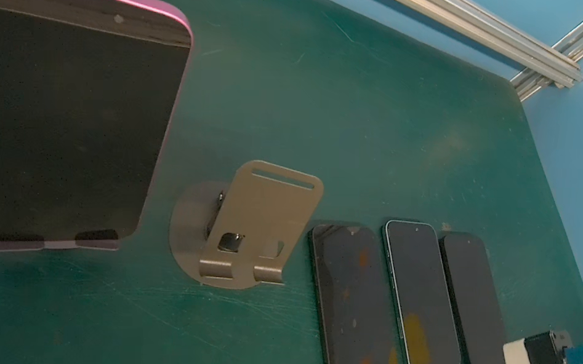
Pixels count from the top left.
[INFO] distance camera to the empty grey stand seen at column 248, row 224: 27.4 centimeters
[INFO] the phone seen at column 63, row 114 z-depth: 20.2 centimeters
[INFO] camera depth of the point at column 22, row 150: 21.1 centimeters
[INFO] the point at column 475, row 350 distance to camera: 39.5 centimeters
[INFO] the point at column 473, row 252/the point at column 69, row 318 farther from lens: the point at column 473, row 252
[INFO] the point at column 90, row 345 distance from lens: 27.5 centimeters
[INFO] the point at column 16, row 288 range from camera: 27.5 centimeters
